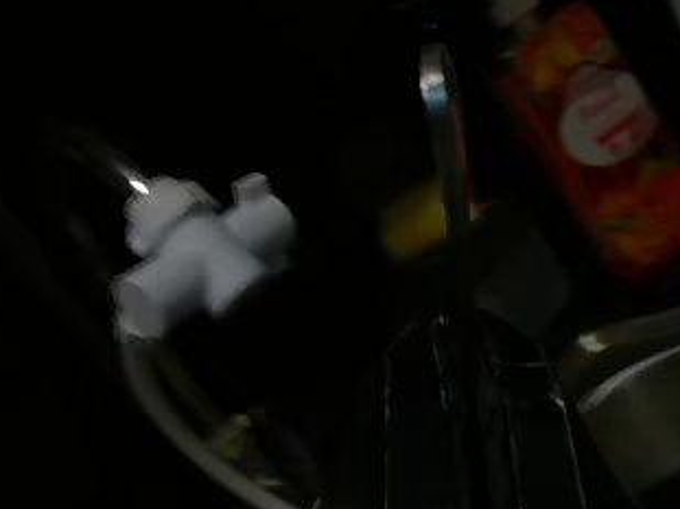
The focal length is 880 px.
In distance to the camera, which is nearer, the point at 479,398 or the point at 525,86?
the point at 479,398

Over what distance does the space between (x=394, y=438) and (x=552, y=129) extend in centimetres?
60.9

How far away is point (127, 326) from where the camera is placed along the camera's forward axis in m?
0.379

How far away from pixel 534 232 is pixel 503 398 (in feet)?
2.127

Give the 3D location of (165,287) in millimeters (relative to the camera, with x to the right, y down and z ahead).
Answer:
(-73, 14, 370)

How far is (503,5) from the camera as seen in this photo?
26.46 inches

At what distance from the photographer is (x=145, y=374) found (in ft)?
1.376

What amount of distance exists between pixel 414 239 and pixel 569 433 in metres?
0.592

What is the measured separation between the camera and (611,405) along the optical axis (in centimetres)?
61.2

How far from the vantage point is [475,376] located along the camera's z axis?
0.291 ft

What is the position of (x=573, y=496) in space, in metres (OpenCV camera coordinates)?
(0.020, 0.020, 0.072)

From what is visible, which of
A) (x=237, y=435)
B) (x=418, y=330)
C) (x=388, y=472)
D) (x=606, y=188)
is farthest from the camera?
(x=606, y=188)

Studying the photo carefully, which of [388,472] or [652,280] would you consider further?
[652,280]

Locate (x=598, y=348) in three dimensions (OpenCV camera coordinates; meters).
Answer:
(0.201, 0.073, 0.665)

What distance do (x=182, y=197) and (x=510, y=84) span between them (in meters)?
0.359

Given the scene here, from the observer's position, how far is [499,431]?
7.9 cm

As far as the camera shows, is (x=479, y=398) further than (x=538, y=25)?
No

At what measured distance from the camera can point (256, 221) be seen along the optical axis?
0.397 m

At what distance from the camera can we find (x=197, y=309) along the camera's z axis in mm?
381

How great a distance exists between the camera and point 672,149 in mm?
670

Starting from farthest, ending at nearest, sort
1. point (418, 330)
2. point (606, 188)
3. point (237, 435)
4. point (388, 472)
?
point (606, 188)
point (237, 435)
point (418, 330)
point (388, 472)

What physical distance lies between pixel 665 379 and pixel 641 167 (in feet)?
0.538
